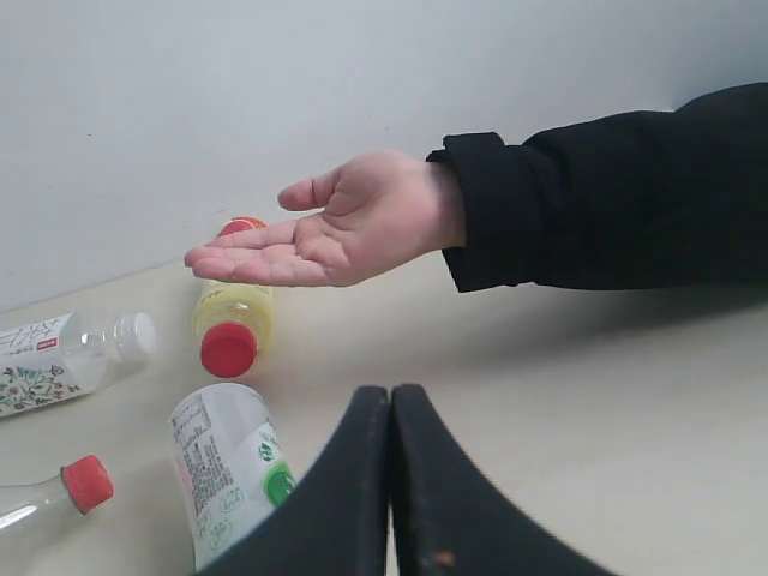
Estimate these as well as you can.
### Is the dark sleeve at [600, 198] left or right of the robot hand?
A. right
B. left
A

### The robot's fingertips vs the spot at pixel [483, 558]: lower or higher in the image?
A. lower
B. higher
B

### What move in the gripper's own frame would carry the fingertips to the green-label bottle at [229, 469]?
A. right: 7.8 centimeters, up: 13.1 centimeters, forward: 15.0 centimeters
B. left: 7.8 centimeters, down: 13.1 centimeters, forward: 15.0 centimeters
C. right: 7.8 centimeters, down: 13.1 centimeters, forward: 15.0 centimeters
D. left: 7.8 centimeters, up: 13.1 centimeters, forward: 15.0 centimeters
B

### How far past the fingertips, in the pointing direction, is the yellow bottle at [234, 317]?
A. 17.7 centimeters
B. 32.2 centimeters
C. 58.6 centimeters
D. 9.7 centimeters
B

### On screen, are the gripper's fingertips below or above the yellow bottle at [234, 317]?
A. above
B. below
B

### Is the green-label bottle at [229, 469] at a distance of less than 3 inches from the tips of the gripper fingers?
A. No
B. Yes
A

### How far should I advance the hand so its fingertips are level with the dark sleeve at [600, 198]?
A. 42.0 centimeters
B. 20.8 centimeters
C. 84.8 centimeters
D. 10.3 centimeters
B

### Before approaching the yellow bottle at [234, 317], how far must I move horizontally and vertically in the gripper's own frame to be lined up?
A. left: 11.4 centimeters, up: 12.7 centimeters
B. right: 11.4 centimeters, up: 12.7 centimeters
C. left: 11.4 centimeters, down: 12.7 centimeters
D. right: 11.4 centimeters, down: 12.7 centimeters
C

